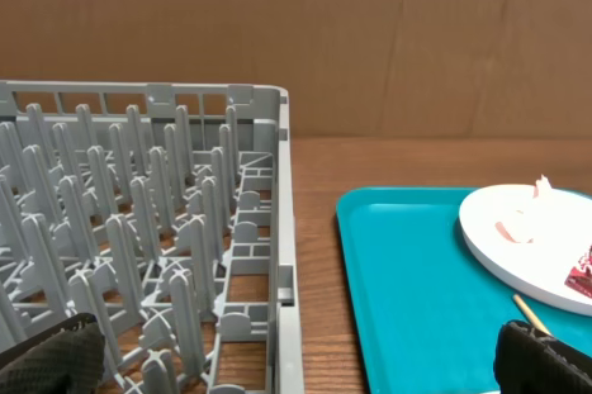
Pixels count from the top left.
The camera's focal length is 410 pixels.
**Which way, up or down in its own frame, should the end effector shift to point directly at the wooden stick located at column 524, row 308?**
Down

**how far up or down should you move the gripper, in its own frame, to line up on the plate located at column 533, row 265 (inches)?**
Down by 5.8 inches

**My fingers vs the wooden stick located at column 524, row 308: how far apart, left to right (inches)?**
Right by 6.9 inches

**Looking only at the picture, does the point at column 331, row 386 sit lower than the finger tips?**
Yes

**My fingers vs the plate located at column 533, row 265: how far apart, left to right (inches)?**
Right by 8.2 inches

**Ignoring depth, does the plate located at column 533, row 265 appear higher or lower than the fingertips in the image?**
Higher

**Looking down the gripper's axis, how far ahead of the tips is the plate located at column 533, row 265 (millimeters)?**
Approximately 229 millimeters

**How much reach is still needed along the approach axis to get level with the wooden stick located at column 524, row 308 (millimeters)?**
Approximately 177 millimeters

